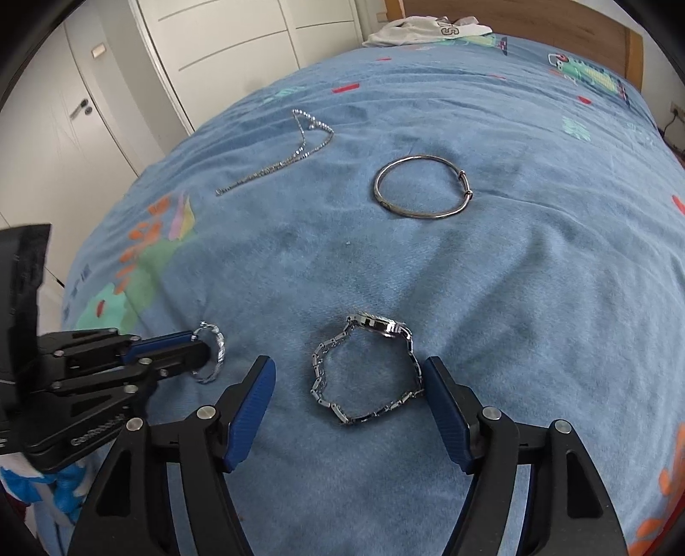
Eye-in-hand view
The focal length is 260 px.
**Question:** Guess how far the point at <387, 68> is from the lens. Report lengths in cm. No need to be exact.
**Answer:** 40 cm.

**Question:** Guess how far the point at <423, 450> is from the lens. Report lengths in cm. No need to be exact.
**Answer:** 9 cm.

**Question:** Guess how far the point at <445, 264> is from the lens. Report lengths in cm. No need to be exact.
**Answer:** 13 cm.

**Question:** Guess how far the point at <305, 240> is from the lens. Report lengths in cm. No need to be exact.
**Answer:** 16 cm.

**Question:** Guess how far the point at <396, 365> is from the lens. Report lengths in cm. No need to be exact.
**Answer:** 11 cm.

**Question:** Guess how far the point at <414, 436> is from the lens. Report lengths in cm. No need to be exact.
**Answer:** 9 cm.

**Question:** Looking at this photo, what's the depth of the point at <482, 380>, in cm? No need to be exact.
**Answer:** 10 cm.

